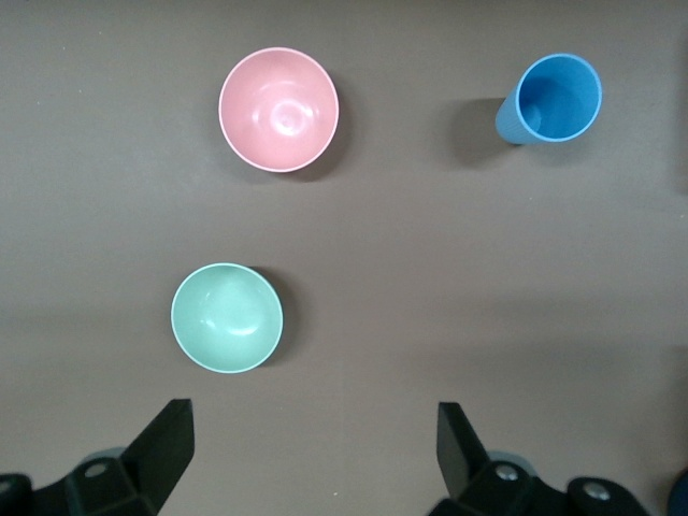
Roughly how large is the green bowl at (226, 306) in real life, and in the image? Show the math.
Real span ≈ 13.2 cm
Edges: (171, 318), (282, 318)
Span in pixels = 282 - 171 = 111 px
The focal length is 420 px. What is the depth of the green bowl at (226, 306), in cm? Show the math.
Distance from the camera = focal length · real span / span in pixels = 420 · 13.2 / 111 = 49.9 cm
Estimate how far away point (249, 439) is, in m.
0.57
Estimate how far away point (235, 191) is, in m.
0.53
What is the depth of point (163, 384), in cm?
56.7
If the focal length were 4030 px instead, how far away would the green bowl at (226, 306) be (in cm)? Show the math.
Distance from the camera = focal length · real span / span in pixels = 4030 · 13.2 / 111 = 479.2 cm
